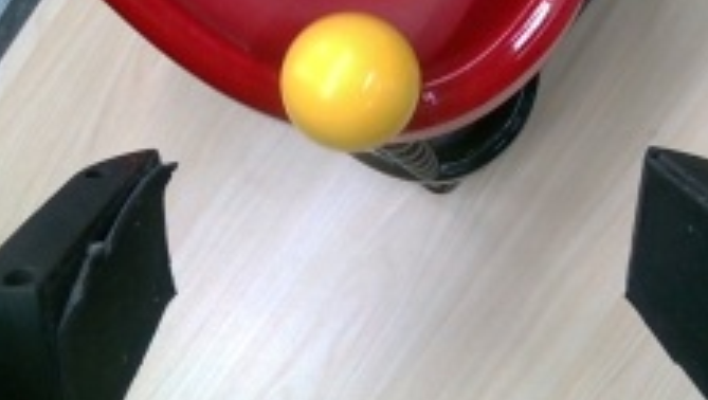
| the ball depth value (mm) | 145 |
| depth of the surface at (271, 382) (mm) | 506 |
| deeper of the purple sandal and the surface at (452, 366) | not visible |
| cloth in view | false |
